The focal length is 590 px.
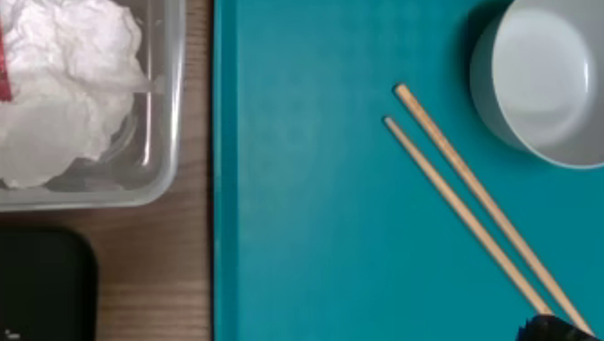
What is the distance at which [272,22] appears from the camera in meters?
0.375

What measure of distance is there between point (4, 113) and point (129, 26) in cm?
8.5

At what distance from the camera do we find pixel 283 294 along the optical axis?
1.251 feet

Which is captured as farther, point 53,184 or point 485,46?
point 485,46

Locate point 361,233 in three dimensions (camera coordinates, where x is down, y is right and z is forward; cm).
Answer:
(4.0, 3.8, 39.4)

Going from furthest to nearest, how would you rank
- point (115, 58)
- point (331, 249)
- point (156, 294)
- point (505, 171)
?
point (505, 171) > point (331, 249) > point (156, 294) > point (115, 58)

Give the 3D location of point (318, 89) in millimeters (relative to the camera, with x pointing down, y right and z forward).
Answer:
(-53, 10, 384)

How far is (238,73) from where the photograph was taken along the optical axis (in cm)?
37.0

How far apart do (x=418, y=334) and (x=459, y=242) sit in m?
0.067

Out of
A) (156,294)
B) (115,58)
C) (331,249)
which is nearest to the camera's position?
(115,58)

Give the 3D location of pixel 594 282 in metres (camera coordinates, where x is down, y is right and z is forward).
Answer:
(0.077, 0.202, 0.439)

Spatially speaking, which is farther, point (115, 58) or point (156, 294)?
point (156, 294)

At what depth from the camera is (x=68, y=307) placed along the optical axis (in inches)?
13.53

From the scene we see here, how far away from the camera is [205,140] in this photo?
0.367 metres

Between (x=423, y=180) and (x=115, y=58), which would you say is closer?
(x=115, y=58)

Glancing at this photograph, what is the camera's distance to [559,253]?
432 mm

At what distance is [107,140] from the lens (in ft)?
1.051

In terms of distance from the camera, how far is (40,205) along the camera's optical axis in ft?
0.976

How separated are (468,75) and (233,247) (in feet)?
0.646

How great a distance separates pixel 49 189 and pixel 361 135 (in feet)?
0.649

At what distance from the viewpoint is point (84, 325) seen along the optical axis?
347 mm

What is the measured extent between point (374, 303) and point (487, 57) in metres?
0.172

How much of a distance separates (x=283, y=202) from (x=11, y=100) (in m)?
0.175
